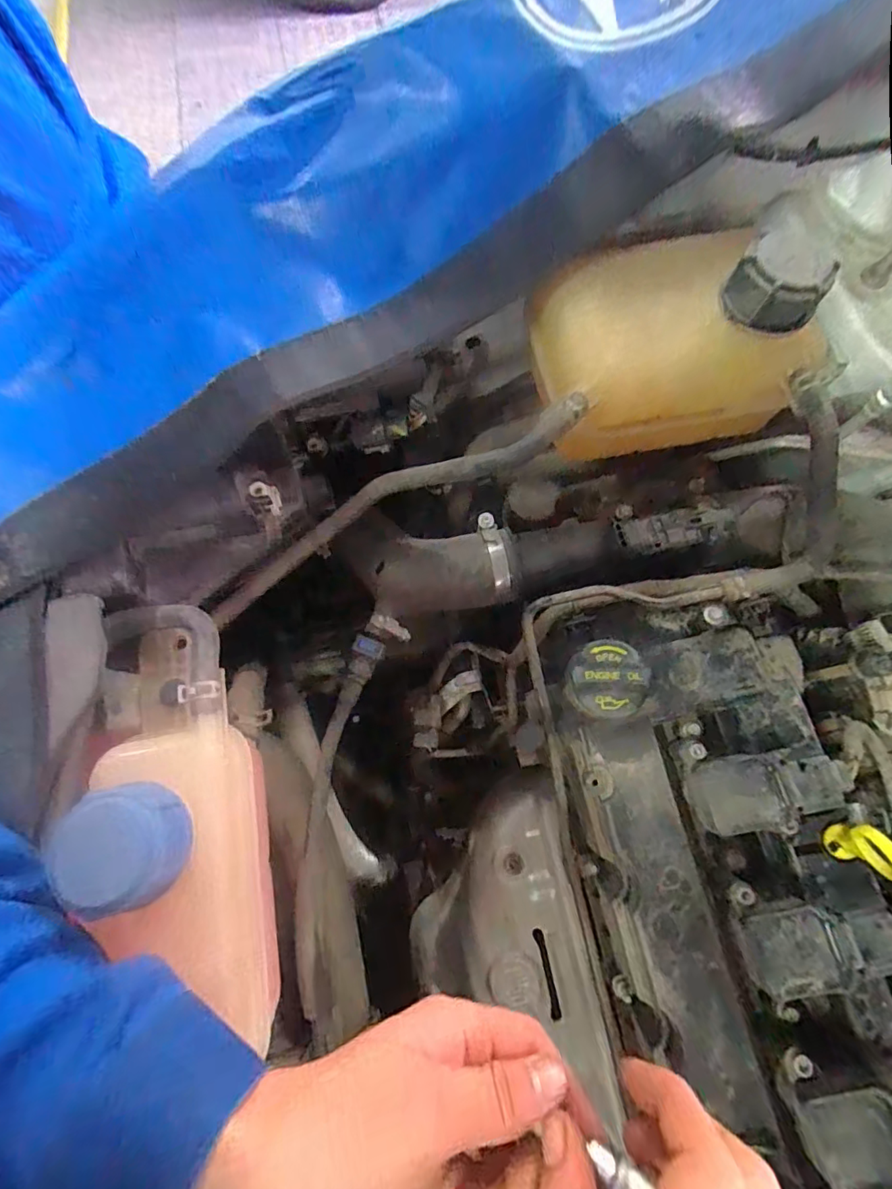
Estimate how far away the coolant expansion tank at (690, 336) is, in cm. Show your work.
Opposite edges: (530, 350), (838, 266)
Physical size ≈ 22.8 cm
Size in pixels = √((838 − 530)² + (350 − 266)²) = 319 px
Focal length ≈ 510 px
Depth = focal length × physical size / size in pixels = 510 × 22.8 / 319 = 36.5 cm
